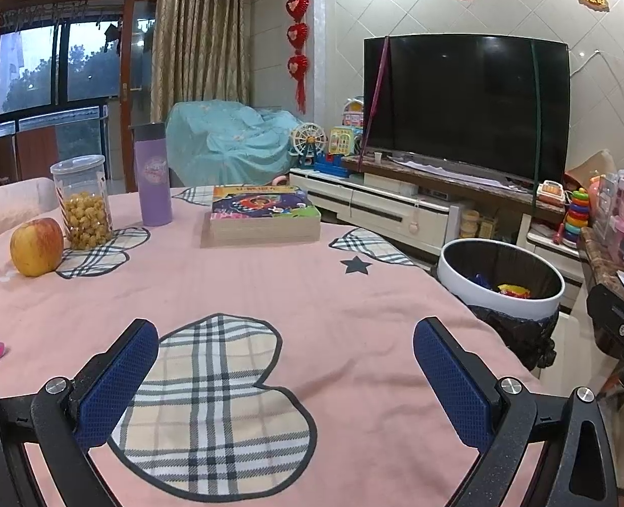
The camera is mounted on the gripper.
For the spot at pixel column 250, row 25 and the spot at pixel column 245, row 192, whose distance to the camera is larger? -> the spot at pixel column 250, row 25
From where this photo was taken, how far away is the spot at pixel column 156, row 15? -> about 176.8 centimetres
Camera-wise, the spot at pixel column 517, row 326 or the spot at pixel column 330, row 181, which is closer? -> the spot at pixel column 517, row 326
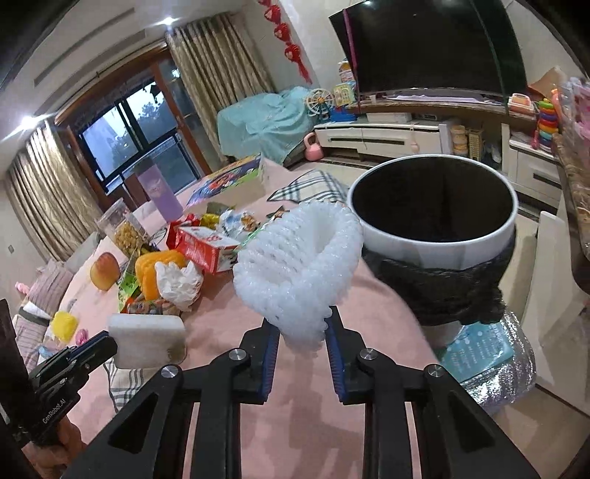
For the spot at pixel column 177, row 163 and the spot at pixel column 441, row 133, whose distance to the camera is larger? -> the spot at pixel column 177, row 163
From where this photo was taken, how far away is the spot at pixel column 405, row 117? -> about 104.5 centimetres
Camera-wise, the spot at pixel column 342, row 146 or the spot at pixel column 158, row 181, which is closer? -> the spot at pixel column 158, row 181
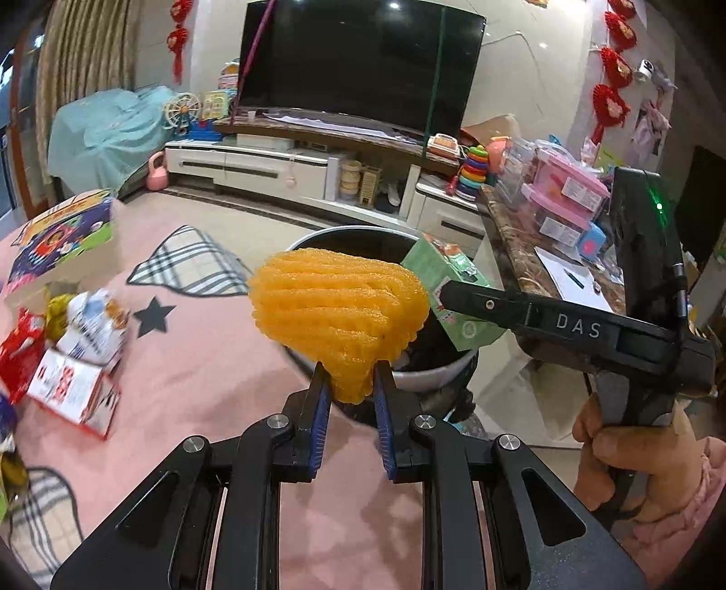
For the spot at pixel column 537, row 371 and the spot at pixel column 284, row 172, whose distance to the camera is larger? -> the spot at pixel column 284, row 172
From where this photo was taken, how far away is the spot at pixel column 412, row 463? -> about 6.5 centimetres
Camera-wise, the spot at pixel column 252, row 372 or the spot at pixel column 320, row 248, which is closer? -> the spot at pixel column 252, row 372
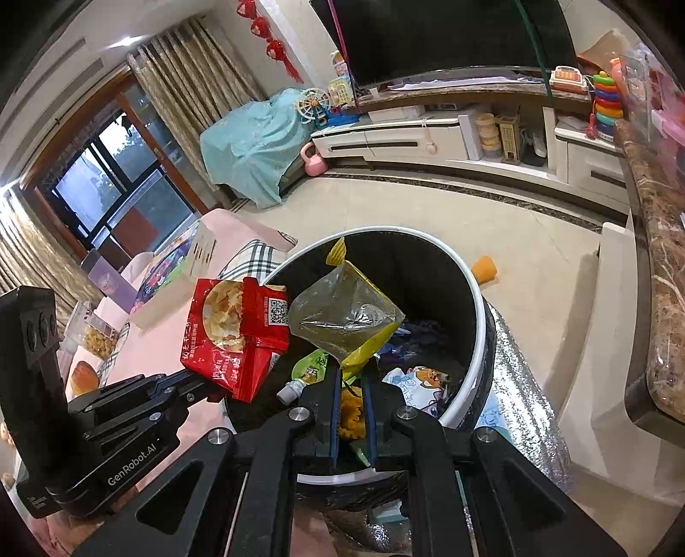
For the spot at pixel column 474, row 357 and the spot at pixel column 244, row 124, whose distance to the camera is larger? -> the spot at pixel column 244, row 124
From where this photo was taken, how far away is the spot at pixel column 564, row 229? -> about 65.0 centimetres
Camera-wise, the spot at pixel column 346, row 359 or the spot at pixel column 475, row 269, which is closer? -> the spot at pixel column 346, row 359
